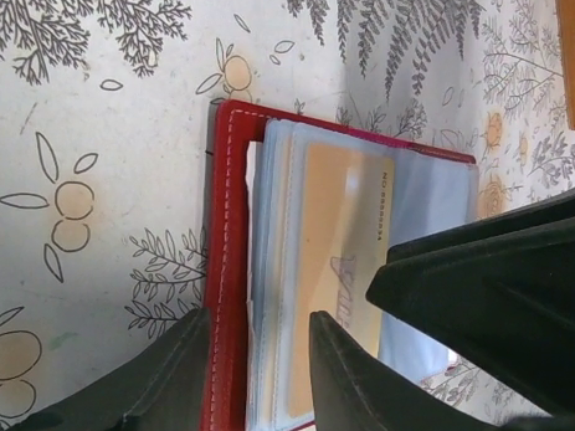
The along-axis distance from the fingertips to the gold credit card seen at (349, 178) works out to 0.05 meters.
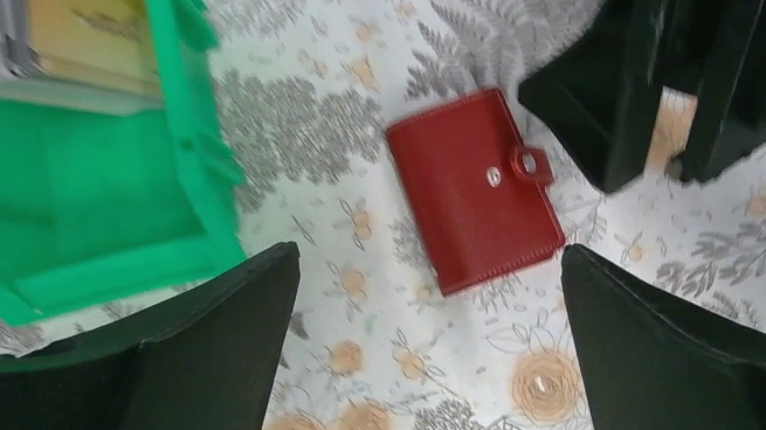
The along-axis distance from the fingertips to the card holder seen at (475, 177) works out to 0.11 meters.
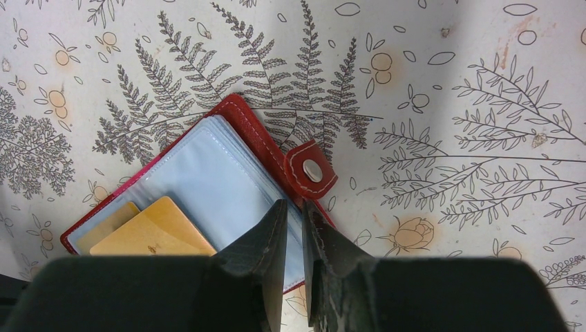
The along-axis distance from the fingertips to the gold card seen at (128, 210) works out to 0.01 meters.
